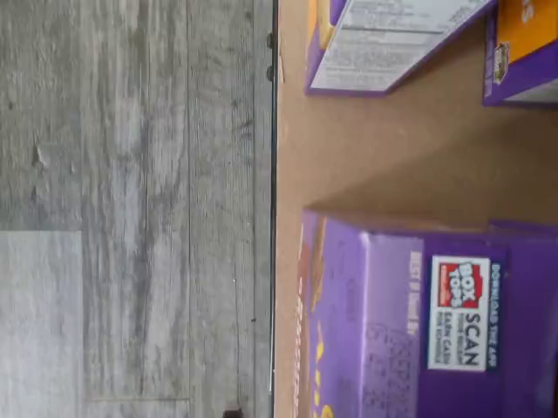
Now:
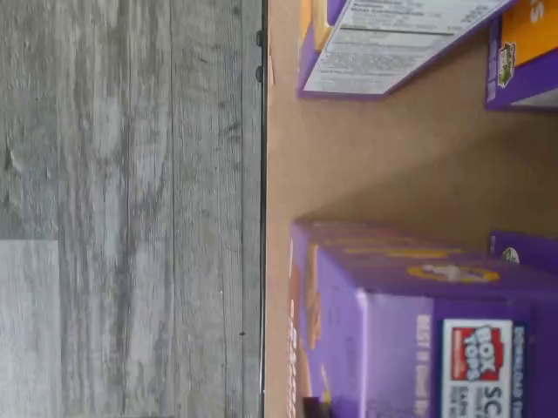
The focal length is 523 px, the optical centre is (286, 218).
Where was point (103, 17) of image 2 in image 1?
[124, 23]
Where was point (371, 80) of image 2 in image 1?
[373, 77]
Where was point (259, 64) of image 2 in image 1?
[269, 64]
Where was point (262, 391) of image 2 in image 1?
[273, 370]
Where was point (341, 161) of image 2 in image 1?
[346, 154]
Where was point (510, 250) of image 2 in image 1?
hidden
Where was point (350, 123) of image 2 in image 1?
[354, 118]
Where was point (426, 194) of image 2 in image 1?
[427, 185]
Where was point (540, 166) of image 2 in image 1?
[535, 159]
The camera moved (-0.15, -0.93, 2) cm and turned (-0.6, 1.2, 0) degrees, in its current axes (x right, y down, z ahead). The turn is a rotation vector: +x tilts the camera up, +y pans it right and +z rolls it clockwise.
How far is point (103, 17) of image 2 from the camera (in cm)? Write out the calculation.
Match in image 1: (124, 23)
Lens distortion: small
With the camera's turn undone = (124, 23) rotated by (0.6, -1.2, 0) degrees = (111, 15)
Disparity in x = 111 − 103 = 8 px, too small to triangulate
Depth ≈ 34.9 cm
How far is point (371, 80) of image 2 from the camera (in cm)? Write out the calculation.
Match in image 1: (373, 77)
Lens distortion: small
With the camera's turn undone = (373, 77) rotated by (0.6, -1.2, 0) degrees = (362, 72)
Disparity in x = 362 − 371 = -9 px, too small to triangulate
Depth ≈ 24.2 cm
